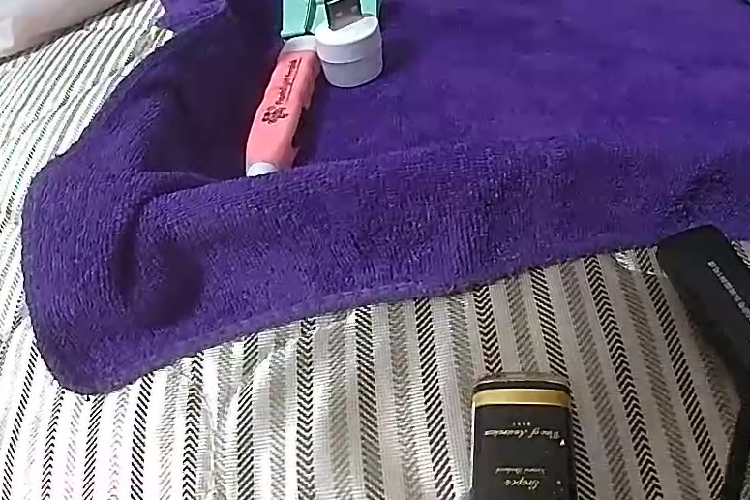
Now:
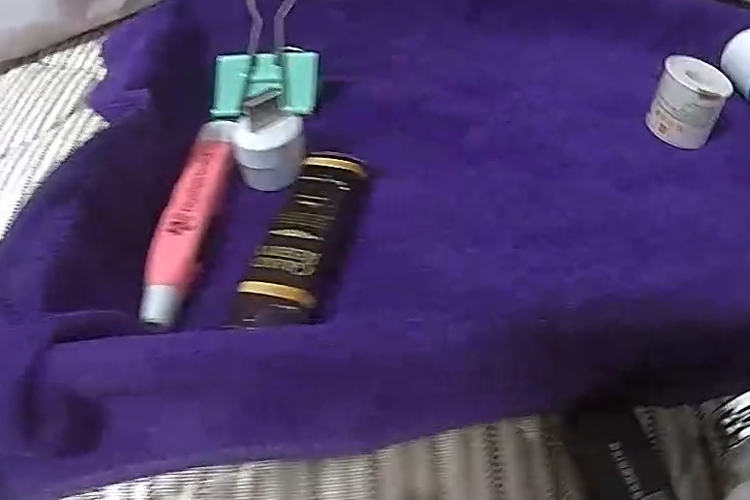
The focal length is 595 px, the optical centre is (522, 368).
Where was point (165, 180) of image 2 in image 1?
[246, 88]
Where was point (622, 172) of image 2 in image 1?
[675, 58]
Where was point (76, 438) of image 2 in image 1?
[171, 300]
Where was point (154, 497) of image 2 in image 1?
[253, 352]
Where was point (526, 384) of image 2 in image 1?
[625, 205]
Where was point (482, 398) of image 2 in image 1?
[584, 223]
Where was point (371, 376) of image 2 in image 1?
[481, 195]
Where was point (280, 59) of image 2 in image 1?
out of view
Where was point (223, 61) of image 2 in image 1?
out of view
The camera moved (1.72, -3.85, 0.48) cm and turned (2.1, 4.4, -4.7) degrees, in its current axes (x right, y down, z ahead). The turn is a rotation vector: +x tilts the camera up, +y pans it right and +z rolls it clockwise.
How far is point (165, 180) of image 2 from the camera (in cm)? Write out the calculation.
In image 1: (246, 88)
Lens distortion: too large to triangulate
Depth by eye ≈ 16.6 cm
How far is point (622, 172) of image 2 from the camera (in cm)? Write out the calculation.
In image 1: (675, 58)
Lens distortion: too large to triangulate
Depth by eye ≈ 21.9 cm
